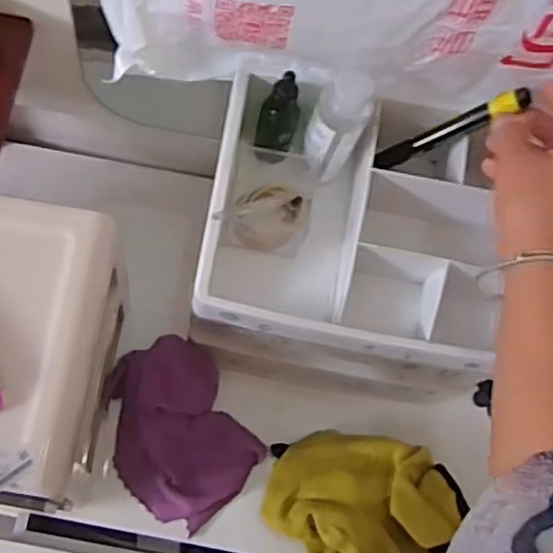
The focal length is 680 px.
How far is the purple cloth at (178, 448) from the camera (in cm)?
68.2
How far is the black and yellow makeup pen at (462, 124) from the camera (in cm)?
54.6
